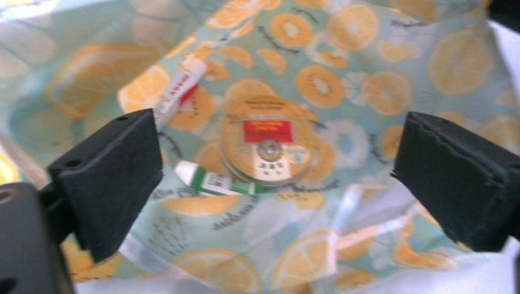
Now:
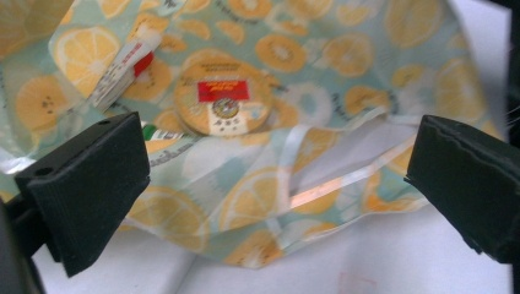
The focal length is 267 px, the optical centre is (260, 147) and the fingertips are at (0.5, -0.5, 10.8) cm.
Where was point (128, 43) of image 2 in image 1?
[176, 75]
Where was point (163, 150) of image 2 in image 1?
[225, 211]
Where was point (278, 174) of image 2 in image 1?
[329, 237]
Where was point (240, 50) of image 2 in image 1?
[281, 82]
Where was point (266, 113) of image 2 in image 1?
[308, 157]
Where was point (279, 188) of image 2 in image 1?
[328, 250]
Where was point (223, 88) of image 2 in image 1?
[268, 129]
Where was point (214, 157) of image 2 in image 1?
[272, 220]
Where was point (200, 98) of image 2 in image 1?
[246, 138]
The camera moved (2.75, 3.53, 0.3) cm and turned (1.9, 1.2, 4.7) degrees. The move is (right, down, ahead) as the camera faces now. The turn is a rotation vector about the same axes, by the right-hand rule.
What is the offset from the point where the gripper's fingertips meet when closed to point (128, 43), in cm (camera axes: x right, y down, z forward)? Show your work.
In image 1: (176, 75)
Lens distortion: small
With the camera's turn undone = (176, 75) rotated by (-1.9, -1.2, -4.7) degrees = (165, 91)
Parallax in y = 91 - 43 = 48 px
Pixels from centre = 91 - 147 = -56 px
Depth = (focal length * move down - pixels from centre * move ahead) / parallax = (267 * 3.53 - (-56) * 0.3) / 48 = (942.51 - (-16.8)) / 48 = 959.31 / 48 = 20.0 cm
Right of the camera ≈ -10.0 cm
Down from the camera ≈ -7.9 cm
Offset = (right, down, depth) - fingertips = (-10.0, -7.9, 20.0) - (0.5, -0.5, 10.8) = (-10.5, -7.4, 9.2) cm
Would the fingertips close on that exact spot? no
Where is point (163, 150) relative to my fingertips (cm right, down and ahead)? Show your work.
In image 1: (225, 211)
Lens distortion: small
With the camera's turn undone = (225, 211) rotated by (-1.9, -1.2, -4.7) degrees = (225, 224)
Parallax in y = 224 - 150 = 74 px
Pixels from centre = 224 - 147 = 77 px
Depth = (focal length * move down - pixels from centre * move ahead) / parallax = (267 * 3.53 - 77 * 0.3) / 74 = (942.51 - 23.1) / 74 = 919.41 / 74 = 12.4 cm
Right of the camera = (x - centre x) * depth / focal length = (163 - 260) * 12.4 / 267 = -4.5 cm
Down from the camera = (y - centre y) * depth / focal length = (150 - 147) * 12.4 / 267 = 0.1 cm
Offset = (right, down, depth) - fingertips = (-4.5, 0.1, 12.4) - (0.5, -0.5, 10.8) = (-5.0, 0.6, 1.6) cm
Would the fingertips close on that exact spot? maybe
